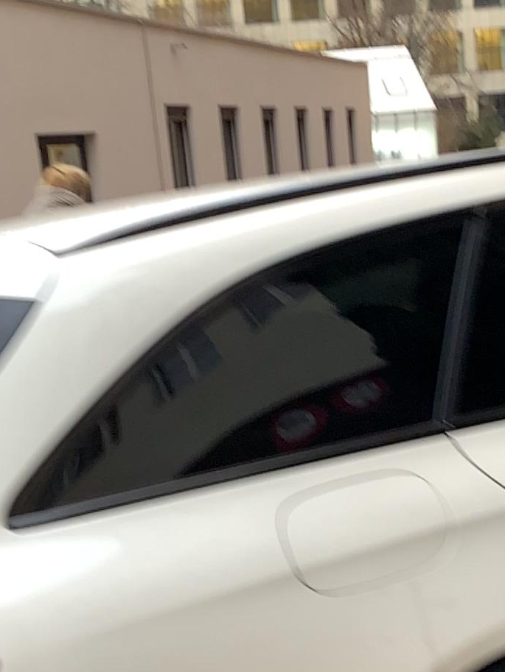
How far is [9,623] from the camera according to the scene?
5.04ft

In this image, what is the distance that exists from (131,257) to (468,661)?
0.80 m

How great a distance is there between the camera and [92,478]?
169 cm

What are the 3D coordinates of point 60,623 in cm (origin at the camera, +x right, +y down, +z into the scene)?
(-25, 38, 155)

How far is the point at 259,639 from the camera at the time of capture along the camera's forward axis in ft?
5.31

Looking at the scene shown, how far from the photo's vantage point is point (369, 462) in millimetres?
1786

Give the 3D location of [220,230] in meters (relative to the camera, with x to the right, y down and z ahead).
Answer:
(-0.05, -0.17, 1.92)

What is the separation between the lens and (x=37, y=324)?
68.7 inches

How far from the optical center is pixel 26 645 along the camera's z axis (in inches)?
60.2

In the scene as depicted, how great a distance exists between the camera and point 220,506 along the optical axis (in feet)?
5.55

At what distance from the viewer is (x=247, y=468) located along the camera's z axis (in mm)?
1750

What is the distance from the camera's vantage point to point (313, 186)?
6.45ft

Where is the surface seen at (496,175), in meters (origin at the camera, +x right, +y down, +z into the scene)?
(0.44, -0.29, 2.12)
